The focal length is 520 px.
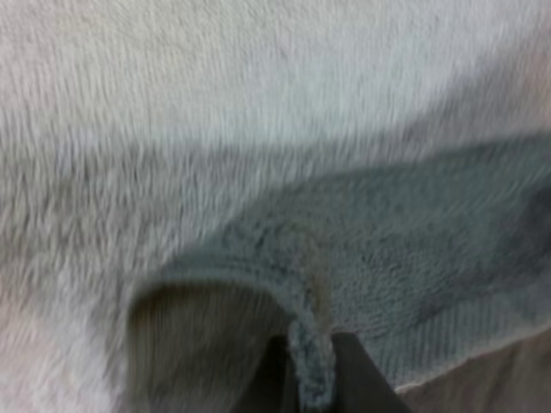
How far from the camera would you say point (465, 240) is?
0.169 metres

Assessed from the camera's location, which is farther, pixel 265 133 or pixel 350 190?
pixel 265 133

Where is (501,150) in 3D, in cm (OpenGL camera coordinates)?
(7.3, 2.3, -17.9)

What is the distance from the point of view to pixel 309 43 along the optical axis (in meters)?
0.204

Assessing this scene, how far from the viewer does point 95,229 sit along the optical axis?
0.577 ft

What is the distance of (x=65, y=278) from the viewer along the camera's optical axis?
174 mm

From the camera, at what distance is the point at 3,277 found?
0.538 ft

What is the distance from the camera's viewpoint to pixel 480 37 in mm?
248

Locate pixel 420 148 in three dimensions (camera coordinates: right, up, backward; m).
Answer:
(0.054, 0.028, -0.214)

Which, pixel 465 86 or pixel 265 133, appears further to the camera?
pixel 465 86

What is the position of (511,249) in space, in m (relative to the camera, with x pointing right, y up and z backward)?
(0.074, -0.011, -0.173)

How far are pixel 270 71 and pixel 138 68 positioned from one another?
0.049 metres

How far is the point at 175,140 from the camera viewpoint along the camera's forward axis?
0.184m

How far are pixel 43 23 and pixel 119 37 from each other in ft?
0.073

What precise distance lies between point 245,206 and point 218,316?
0.050 m

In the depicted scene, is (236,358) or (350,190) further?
(350,190)

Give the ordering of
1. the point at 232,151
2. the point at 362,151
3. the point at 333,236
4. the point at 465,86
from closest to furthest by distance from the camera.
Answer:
1. the point at 333,236
2. the point at 232,151
3. the point at 362,151
4. the point at 465,86

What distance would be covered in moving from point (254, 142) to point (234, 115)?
13 millimetres

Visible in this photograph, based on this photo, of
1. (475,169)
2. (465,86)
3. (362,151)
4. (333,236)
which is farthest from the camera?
(465,86)

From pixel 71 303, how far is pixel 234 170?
2.87 inches

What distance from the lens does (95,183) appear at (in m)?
0.174

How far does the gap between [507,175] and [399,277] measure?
53 mm

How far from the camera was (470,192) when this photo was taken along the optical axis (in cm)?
17.0
